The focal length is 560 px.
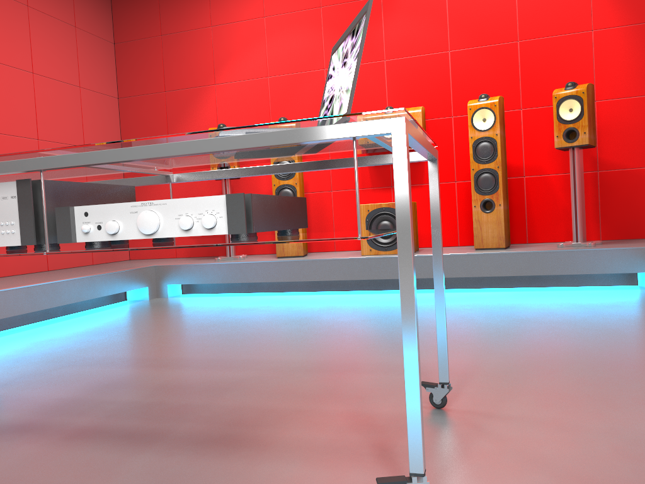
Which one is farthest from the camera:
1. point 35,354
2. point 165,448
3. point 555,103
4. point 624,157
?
point 624,157

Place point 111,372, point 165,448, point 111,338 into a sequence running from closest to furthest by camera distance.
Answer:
point 165,448 < point 111,372 < point 111,338

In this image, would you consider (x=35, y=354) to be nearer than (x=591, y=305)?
Yes

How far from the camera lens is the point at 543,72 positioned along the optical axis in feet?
13.4

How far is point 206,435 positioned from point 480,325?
1.51 meters

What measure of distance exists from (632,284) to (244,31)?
11.7 ft

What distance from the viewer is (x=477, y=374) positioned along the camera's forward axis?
1.77m

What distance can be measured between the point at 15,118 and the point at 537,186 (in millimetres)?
3847

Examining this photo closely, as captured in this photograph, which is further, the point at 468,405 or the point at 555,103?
the point at 555,103

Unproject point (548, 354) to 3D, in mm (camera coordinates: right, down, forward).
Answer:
(791, 393, 1951)

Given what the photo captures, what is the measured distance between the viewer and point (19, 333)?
3.02 metres

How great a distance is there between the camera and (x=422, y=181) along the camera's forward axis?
14.4 feet

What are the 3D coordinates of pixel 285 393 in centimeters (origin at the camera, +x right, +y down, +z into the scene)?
(-11, 46, 168)

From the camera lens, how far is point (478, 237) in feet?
12.4

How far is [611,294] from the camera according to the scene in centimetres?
316

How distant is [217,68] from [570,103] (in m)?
2.88

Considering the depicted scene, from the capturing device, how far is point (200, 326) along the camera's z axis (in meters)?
2.90

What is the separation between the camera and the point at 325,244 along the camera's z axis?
465 cm

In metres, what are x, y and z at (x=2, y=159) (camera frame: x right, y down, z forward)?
(-0.69, -0.18, 1.21)

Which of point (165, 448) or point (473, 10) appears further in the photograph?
point (473, 10)

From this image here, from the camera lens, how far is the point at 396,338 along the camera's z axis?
92.3 inches

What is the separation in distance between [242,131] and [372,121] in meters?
0.25

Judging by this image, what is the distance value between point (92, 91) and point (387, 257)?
3031mm
